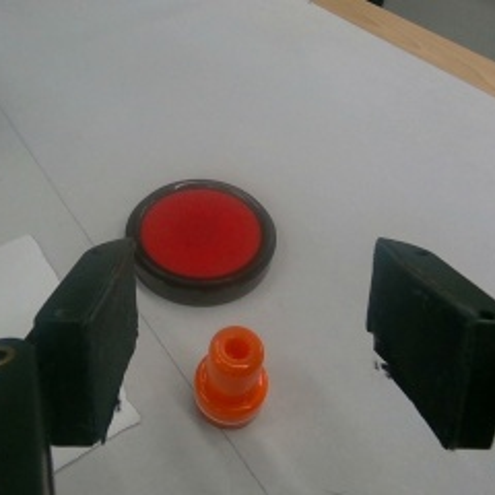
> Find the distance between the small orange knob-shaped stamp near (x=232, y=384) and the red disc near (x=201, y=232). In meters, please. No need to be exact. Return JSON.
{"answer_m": 0.08}
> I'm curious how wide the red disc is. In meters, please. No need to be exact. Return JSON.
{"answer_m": 0.05}
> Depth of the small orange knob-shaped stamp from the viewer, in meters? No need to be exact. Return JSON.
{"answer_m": 0.14}
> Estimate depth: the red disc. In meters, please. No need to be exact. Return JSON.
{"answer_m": 0.21}
